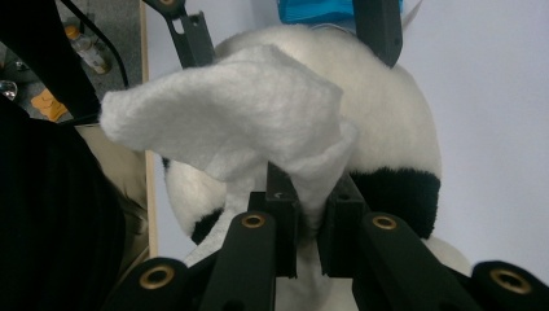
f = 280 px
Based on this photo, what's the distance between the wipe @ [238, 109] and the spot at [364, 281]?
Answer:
Around 51 millimeters.
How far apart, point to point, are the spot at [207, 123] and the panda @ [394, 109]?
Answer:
84 millimeters
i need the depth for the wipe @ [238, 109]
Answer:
Approximately 67 millimeters.
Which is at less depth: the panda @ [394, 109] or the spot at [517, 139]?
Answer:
I'd say the panda @ [394, 109].
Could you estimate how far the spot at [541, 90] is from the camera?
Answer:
The camera is 255 millimeters from the spot at [541, 90].
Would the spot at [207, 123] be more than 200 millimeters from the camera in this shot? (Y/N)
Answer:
N
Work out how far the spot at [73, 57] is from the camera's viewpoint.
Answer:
Roughly 442 millimeters.
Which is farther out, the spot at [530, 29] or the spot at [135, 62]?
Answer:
Farther: the spot at [135, 62]
